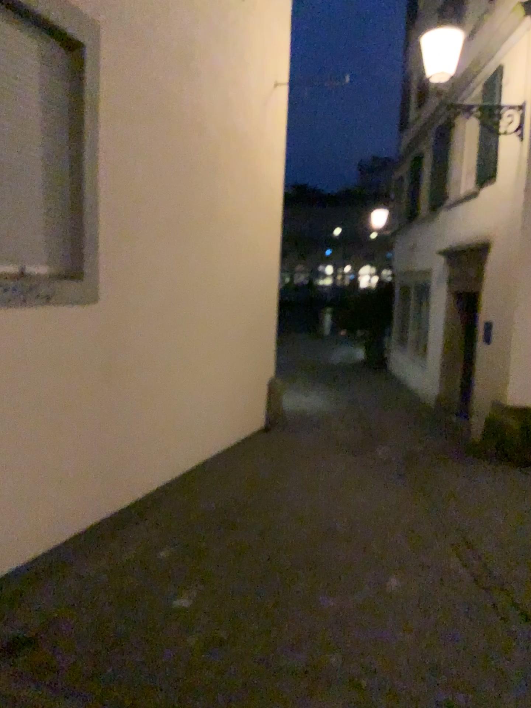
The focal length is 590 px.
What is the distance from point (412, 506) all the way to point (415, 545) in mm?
906

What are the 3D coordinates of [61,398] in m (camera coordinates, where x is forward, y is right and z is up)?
(3.25, -1.12, -0.29)

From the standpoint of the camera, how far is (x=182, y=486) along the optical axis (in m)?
4.83

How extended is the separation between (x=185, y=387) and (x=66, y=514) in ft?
5.85

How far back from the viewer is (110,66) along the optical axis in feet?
11.5

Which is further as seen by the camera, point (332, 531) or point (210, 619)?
point (332, 531)

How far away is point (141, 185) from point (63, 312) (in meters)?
1.21

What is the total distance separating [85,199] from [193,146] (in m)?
1.69

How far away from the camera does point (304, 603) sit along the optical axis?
3.00m

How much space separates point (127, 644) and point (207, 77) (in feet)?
14.1

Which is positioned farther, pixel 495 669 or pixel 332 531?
pixel 332 531

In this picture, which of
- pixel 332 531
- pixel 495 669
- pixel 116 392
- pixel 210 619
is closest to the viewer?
pixel 495 669

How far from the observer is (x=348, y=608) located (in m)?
2.98

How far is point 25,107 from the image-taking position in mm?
2936

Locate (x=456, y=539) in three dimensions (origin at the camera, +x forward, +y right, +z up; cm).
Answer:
(414, 134, -135)

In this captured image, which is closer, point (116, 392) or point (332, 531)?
point (116, 392)

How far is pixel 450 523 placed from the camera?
14.8ft

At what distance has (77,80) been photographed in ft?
10.7

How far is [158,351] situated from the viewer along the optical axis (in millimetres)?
4418

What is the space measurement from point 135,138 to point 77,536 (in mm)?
2544

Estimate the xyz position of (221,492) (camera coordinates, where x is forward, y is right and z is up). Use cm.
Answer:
(481, -35, -118)

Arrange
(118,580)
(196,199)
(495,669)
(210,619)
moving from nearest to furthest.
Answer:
(495,669) < (210,619) < (118,580) < (196,199)

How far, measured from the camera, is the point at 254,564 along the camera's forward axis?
11.3 feet
